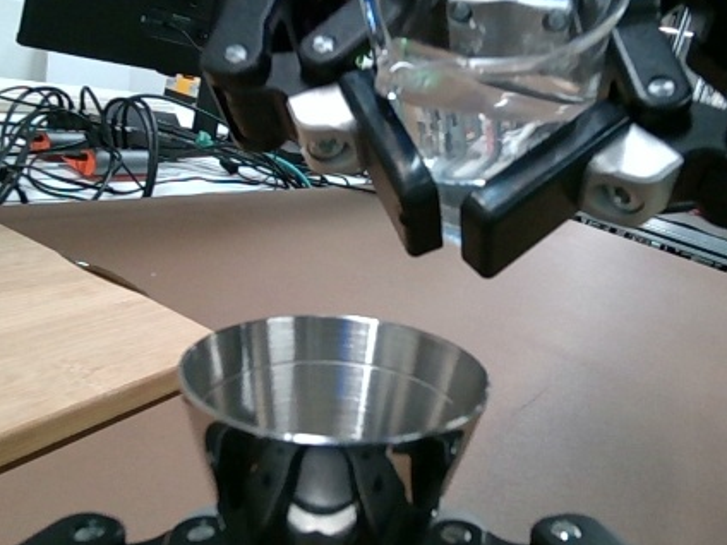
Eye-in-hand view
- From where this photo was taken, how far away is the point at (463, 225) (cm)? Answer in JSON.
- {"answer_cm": 15.4}
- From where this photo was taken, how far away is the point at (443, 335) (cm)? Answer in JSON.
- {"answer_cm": 53.0}
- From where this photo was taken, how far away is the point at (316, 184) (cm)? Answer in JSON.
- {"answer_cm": 101.8}
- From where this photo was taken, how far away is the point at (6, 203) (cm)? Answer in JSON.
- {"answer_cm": 58.3}
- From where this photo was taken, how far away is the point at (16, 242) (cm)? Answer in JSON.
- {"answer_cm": 45.3}
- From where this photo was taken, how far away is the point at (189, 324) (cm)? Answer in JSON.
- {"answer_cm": 39.8}
